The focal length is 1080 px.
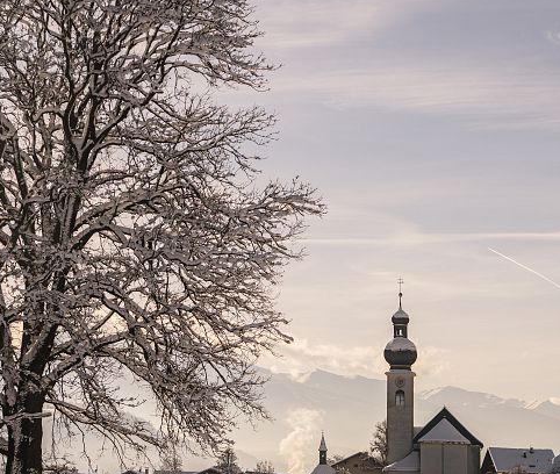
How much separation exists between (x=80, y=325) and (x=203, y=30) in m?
7.48

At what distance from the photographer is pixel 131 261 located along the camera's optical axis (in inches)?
848

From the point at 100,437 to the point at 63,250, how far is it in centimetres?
685

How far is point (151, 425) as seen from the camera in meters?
24.8

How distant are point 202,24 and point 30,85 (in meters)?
4.23

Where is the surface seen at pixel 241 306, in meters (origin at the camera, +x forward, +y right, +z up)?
(23.46, -0.84, -1.49)

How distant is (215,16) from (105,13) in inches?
106

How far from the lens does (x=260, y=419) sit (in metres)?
22.7

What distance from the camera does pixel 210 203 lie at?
76.7ft

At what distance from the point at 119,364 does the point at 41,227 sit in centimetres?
344

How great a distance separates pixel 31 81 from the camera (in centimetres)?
2259

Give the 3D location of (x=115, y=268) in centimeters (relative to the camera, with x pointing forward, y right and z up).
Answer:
(2154, -328, -64)

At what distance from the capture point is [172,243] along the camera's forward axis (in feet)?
69.8

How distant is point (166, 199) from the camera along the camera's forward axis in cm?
2401

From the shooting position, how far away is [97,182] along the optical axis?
911 inches

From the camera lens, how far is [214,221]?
23.0m

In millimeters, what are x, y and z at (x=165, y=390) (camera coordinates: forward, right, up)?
(22256, -2353, -3160)

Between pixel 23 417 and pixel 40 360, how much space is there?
86.5 inches
